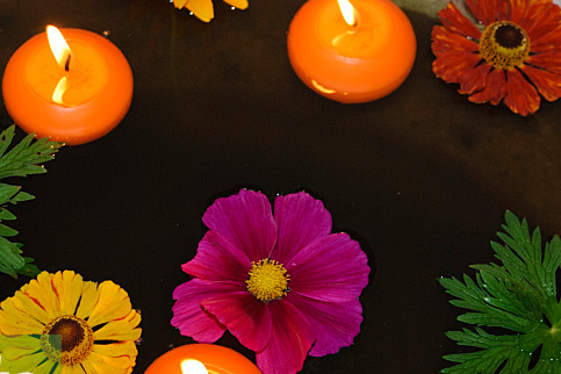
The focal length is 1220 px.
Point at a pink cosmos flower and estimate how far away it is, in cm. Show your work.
Pixel: (274, 280)
Edge pixels: (186, 264), (359, 301)
Apparent size = √((359 − 186)² + (301 − 264)²) = 177 px
Physical size ≈ 6.0 cm
Depth = focal length × physical size ÷ apparent size = 1220 × 6.0 ÷ 177 = 41.4 cm
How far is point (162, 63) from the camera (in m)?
0.450
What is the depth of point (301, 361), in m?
0.398
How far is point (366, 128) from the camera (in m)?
0.442
